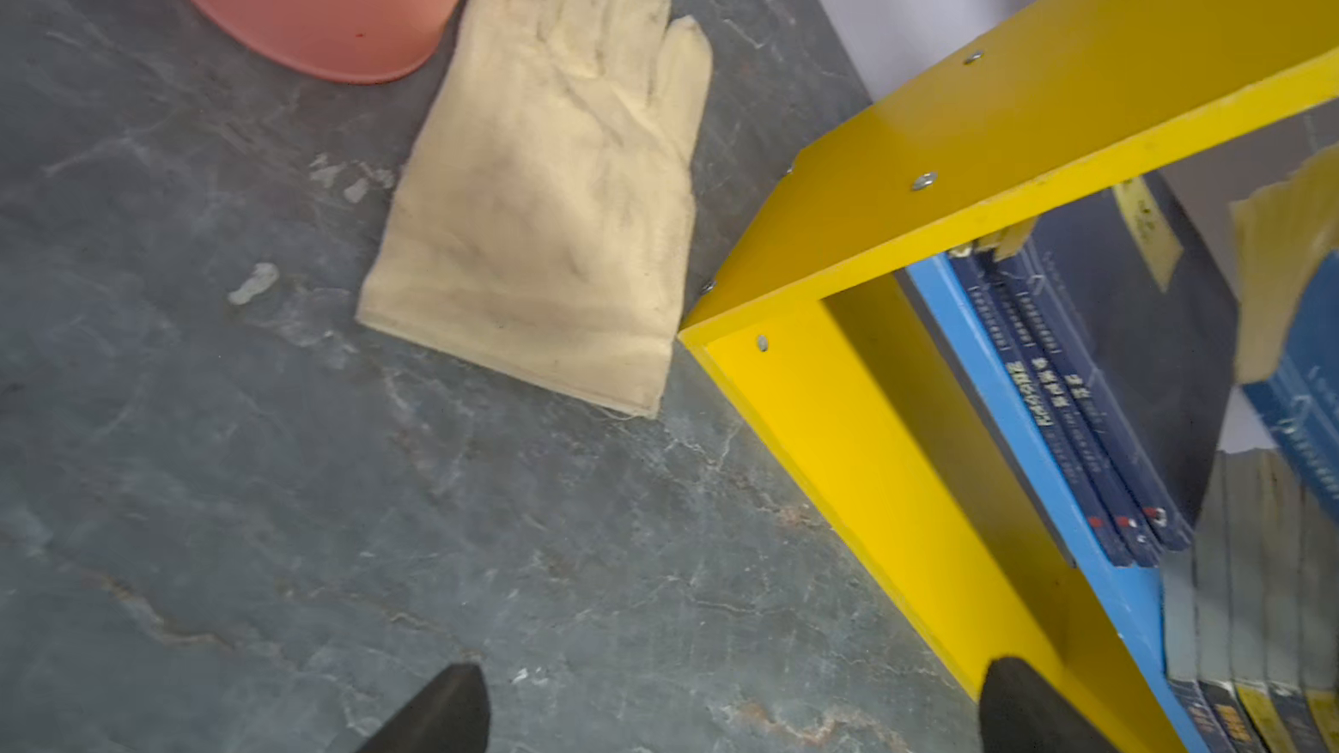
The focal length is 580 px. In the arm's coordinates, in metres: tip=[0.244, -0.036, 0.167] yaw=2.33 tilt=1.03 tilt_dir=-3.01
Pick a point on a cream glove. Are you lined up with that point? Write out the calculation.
Cream glove: pixel (526, 274)
Where the gripper would land if it went straight down: (398, 630)
Gap right in the picture: about 0.030 m
Gap up in the picture: about 0.133 m
Picture right, in the arm's axes = (cos(yaw), sin(yaw)) = (cos(2.33), sin(2.33)) = (-0.688, 0.725)
Picture up, in the arm's axes = (-sin(yaw), cos(yaw)) = (-0.725, -0.688)
Move = gap right * picture right + gap up * picture up = 0.030 * (-0.688, 0.725) + 0.133 * (-0.725, -0.688) = (-0.117, -0.070) m
Target = tip + move = (0.244, -0.036) + (-0.117, -0.070) = (0.127, -0.106) m
Distance to move = sqrt((-0.117)^2 + (-0.070)^2) = 0.136 m
Lined up (within 0.02 m)? 0.136 >= 0.02, so no
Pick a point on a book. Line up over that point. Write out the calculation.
Book: pixel (1116, 281)
Where the gripper would land if it went straight down: (398, 630)
Gap right in the picture: about 0.214 m
Gap up in the picture: about 0.131 m
Picture right, in the arm's axes = (cos(yaw), sin(yaw)) = (cos(2.33), sin(2.33)) = (-0.688, 0.725)
Picture up, in the arm's axes = (-sin(yaw), cos(yaw)) = (-0.725, -0.688)
Move = gap right * picture right + gap up * picture up = 0.214 * (-0.688, 0.725) + 0.131 * (-0.725, -0.688) = (-0.242, 0.065) m
Target = tip + move = (0.244, -0.036) + (-0.242, 0.065) = (0.002, 0.029) m
Distance to move = sqrt((-0.242)^2 + 0.065^2) = 0.251 m
Lined up already (within 0.02 m)? 0.251 >= 0.02, so no
